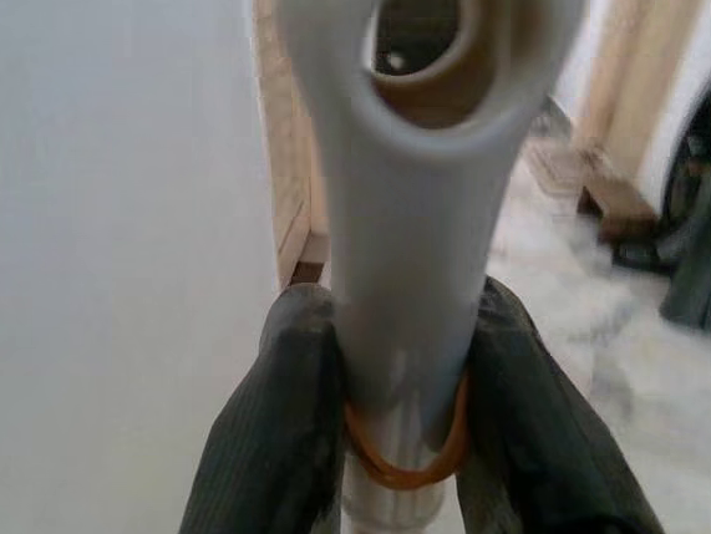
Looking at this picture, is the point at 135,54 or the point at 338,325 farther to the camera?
the point at 135,54

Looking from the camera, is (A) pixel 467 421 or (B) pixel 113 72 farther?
(B) pixel 113 72

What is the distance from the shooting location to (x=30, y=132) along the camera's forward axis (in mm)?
279

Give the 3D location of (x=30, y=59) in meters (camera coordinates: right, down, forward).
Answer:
(-0.175, -0.112, 0.276)

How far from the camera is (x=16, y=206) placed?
0.272 metres

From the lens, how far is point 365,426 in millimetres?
76

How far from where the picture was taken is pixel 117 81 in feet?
1.202

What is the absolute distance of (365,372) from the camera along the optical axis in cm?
7.4

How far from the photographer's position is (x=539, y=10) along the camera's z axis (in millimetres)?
73

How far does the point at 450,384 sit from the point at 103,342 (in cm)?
35.1

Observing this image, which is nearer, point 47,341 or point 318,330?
point 318,330

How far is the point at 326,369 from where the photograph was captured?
69mm

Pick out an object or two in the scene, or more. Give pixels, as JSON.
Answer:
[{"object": "white handle", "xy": [414, 225]}]

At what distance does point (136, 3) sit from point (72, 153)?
0.148 meters

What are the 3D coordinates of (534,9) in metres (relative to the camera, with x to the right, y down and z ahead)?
(0.026, -0.037, 0.073)

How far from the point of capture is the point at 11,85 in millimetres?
263

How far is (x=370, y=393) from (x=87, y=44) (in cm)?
34.8

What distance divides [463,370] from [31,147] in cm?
29.5
